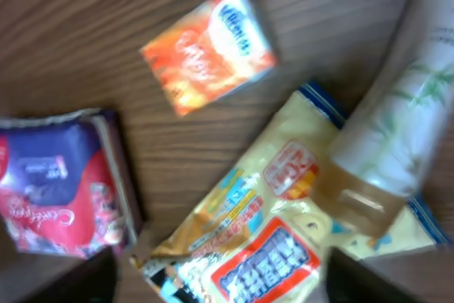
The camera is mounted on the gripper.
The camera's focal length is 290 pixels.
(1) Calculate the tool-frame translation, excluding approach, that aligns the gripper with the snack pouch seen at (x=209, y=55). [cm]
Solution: 1 centimeter left and 6 centimeters up
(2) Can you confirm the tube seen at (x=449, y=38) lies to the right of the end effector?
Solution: Yes
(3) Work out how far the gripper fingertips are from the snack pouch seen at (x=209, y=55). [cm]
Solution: Approximately 12 centimeters
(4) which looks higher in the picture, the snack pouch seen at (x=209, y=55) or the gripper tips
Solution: The snack pouch seen at (x=209, y=55)
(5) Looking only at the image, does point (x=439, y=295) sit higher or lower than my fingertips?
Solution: Lower
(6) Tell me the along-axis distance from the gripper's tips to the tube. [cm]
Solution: Approximately 5 centimeters
